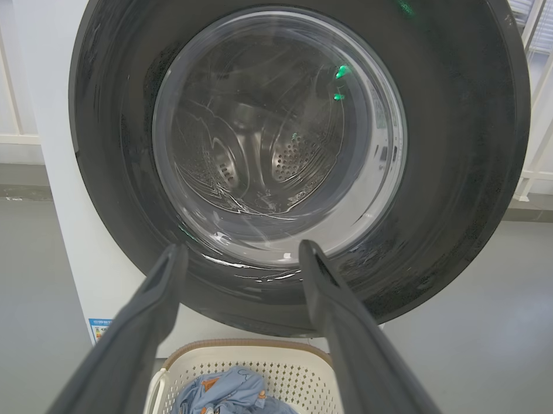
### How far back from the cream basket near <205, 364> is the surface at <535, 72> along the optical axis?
by 628 mm

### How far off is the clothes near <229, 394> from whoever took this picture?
Its depth is about 432 mm.

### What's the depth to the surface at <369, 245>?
Depth: 404 mm.

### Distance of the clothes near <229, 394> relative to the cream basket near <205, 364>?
Approximately 62 mm.

